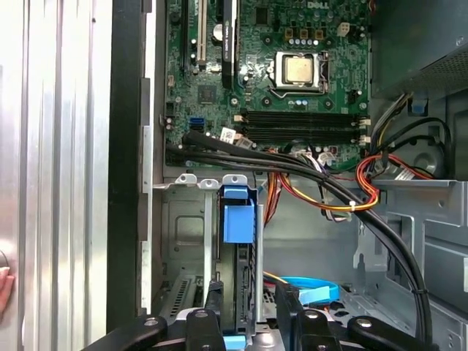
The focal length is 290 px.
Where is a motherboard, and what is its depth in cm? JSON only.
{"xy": [265, 73], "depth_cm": 34.7}
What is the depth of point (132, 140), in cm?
18.4
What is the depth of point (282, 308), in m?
0.13
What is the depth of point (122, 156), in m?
0.18
